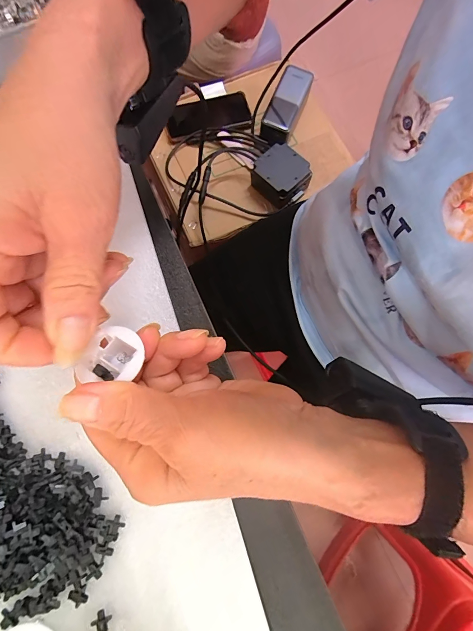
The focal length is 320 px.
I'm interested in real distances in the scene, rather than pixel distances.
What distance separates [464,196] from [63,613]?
1.101 ft

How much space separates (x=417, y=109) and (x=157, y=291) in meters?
0.203

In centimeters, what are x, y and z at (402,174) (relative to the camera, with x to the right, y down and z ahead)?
(11.2, -9.5, 21.1)

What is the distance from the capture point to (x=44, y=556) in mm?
185

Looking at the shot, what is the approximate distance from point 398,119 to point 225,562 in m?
0.296

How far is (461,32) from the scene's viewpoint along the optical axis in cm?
16.1

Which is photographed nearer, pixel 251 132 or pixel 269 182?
pixel 269 182

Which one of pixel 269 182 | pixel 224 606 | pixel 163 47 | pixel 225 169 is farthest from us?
pixel 225 169

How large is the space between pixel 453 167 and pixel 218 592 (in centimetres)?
28.9

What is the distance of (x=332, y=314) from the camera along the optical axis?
333mm

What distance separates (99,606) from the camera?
0.186 meters

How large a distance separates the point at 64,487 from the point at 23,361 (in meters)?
0.097

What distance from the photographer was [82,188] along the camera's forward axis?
126 mm

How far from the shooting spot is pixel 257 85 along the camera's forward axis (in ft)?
2.025

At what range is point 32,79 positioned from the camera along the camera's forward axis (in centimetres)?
12.4

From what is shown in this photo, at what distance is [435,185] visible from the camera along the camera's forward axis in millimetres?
199

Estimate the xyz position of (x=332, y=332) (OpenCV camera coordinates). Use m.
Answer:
(0.103, 0.017, 0.341)

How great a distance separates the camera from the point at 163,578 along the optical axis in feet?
0.622

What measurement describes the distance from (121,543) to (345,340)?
252mm

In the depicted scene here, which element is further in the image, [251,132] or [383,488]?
[251,132]

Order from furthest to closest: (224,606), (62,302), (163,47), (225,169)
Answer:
(225,169)
(224,606)
(163,47)
(62,302)

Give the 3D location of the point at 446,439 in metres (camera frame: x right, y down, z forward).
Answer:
(0.113, 0.067, 0.171)

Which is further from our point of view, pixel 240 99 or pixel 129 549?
pixel 240 99
